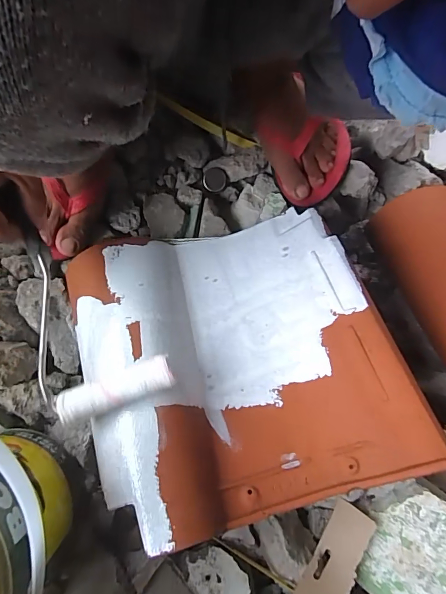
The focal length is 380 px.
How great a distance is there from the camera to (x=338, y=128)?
0.55 metres

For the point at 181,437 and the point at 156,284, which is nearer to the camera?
the point at 181,437

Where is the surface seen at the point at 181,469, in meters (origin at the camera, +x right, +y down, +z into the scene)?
(-0.038, 0.158, 0.338)

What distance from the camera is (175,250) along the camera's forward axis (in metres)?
0.47

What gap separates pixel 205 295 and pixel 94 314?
13.0cm

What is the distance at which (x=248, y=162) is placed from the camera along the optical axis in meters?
0.54

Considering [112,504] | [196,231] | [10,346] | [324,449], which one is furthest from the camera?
[196,231]

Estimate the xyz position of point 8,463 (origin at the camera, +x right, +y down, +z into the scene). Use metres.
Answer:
(-0.135, 0.106, 0.231)

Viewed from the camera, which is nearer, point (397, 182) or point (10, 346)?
point (10, 346)

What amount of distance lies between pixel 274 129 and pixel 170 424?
15.56 inches

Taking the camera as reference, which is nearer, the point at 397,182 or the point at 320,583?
the point at 320,583

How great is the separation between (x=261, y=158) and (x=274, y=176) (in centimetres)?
3.2

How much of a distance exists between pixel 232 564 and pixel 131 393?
238mm

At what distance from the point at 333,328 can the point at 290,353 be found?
0.05 meters

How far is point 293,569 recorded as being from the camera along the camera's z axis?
38.0 centimetres

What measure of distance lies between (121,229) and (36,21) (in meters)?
0.40

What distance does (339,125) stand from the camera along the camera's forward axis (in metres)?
0.55

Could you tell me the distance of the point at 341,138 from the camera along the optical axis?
1.771ft

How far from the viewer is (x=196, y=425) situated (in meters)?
0.37

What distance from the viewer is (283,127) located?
0.51 meters

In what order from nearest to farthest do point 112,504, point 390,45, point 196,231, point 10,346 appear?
point 390,45 < point 112,504 < point 10,346 < point 196,231

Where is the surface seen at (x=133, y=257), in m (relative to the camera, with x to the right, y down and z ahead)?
(-0.103, -0.044, 0.432)

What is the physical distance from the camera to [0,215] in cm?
32.8
